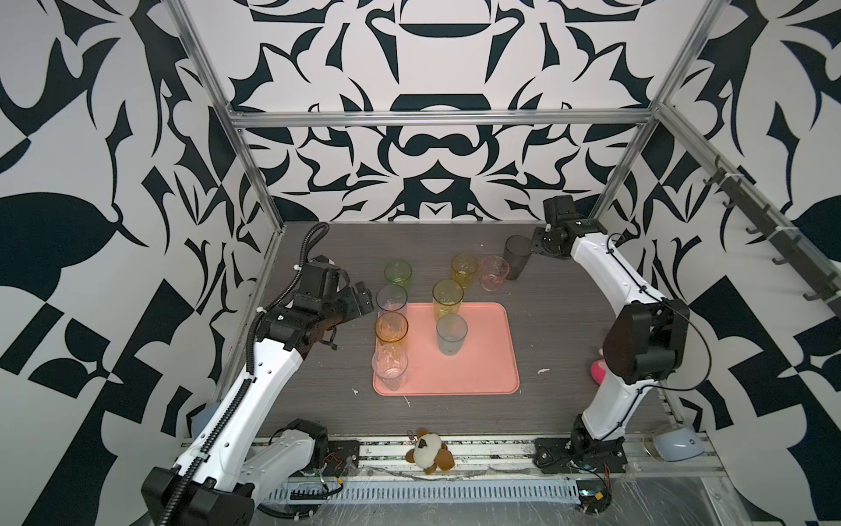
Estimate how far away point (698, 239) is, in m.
0.811
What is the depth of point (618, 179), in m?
1.111
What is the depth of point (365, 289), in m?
0.700
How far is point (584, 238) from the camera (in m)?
0.629
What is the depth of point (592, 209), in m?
1.252
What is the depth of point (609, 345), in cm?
54.1
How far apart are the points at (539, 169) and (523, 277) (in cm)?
37.0
